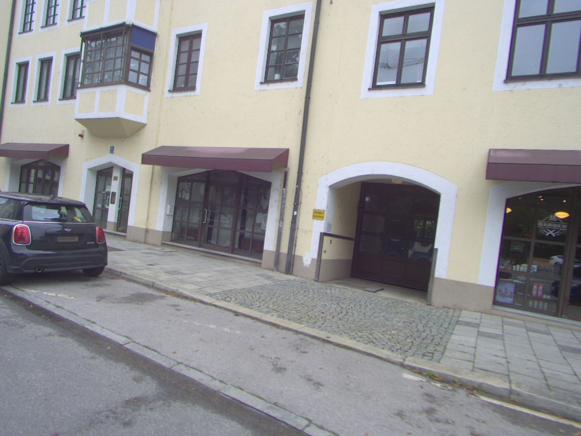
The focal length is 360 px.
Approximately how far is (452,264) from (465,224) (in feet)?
2.86

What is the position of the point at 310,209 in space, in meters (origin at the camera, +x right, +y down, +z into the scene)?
(0.51, -0.21, 9.46)

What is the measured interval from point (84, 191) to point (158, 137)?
421cm

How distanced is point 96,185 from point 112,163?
5.00 ft

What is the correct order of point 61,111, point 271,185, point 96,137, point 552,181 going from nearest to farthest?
point 552,181 < point 271,185 < point 96,137 < point 61,111

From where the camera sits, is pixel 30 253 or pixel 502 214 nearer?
pixel 30 253

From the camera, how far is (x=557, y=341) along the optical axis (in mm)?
5968

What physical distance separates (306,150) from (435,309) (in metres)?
4.82

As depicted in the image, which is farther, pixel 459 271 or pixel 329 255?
pixel 329 255

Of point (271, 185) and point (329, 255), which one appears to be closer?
point (329, 255)

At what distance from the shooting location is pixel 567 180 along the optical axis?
253 inches

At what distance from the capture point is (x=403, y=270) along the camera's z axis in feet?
36.8

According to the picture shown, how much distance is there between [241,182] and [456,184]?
5884 mm

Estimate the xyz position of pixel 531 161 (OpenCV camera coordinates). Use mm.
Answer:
(4364, -980, 6754)

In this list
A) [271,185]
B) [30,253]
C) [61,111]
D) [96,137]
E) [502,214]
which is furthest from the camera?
[61,111]

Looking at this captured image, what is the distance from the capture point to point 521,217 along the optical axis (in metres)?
11.7

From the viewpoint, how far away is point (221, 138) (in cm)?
1090

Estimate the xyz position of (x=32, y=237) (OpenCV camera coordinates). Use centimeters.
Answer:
(-406, 29, 544)

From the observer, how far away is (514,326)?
6.71 meters

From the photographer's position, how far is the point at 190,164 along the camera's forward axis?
10304mm

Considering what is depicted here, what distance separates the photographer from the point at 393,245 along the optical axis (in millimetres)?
17936

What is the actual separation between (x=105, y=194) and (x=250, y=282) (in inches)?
359

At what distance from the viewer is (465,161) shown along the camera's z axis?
790 cm
